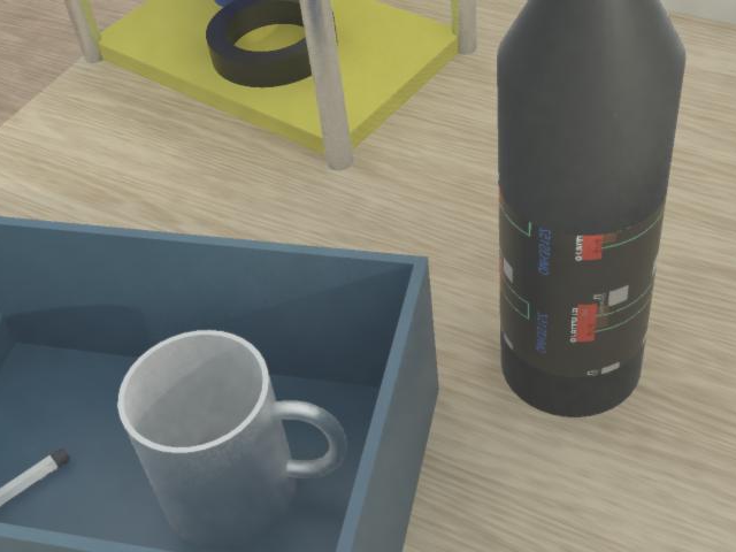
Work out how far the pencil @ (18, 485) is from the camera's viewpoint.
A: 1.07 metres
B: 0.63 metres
B
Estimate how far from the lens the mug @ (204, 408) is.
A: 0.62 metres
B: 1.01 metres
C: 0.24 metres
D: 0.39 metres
A
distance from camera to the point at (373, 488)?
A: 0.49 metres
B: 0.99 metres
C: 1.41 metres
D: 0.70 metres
A
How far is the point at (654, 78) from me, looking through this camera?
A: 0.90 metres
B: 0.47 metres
B
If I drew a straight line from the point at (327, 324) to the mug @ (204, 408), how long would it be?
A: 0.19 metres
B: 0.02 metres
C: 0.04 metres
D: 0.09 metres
D
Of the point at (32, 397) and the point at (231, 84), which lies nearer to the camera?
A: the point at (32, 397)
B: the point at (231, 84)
A
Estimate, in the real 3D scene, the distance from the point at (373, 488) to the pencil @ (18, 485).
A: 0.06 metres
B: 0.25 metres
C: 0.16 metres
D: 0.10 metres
B
